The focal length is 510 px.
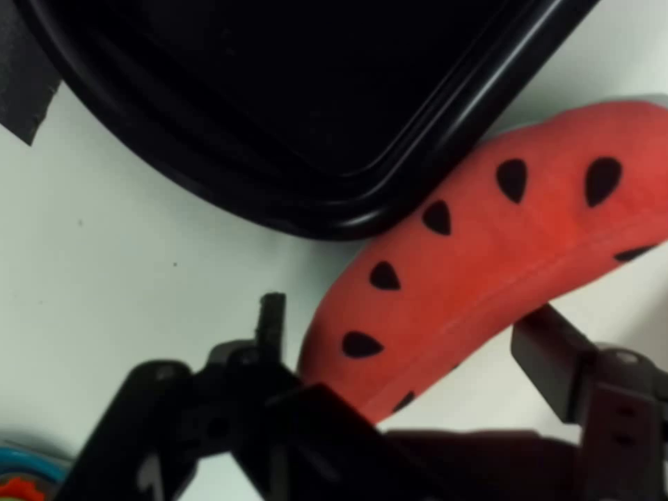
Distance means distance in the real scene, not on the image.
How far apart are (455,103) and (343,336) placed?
0.072 metres

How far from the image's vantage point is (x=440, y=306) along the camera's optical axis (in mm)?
132

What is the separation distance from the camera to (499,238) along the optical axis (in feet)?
0.420

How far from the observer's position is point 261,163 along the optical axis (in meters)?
0.168

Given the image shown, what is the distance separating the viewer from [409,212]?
15.8cm

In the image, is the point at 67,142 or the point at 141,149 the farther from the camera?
the point at 67,142

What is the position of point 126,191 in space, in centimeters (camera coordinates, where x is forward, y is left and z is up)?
(19.9, 8.3, 2.4)

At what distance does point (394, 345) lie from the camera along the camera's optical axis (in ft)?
0.443

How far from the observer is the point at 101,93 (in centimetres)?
15.4

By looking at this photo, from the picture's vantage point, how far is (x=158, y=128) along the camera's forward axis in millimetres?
157

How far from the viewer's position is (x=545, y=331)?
0.141m

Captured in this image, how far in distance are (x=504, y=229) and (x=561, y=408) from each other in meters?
0.049

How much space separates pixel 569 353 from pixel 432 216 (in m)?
0.048

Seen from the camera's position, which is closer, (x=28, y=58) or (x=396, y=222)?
(x=396, y=222)

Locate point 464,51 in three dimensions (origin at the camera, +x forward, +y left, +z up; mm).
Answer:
(164, -41, 62)

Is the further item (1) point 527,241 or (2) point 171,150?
(2) point 171,150

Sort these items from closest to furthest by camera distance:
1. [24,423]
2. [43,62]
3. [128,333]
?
[43,62] < [128,333] < [24,423]

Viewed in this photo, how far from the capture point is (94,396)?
233mm

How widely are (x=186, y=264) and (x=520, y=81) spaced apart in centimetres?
13.7

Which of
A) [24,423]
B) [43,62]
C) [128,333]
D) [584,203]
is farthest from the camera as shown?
[24,423]

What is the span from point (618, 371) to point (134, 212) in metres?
0.171

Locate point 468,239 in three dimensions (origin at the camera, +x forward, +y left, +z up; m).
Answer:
(0.132, -0.034, 0.003)

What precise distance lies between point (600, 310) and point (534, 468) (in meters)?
0.112
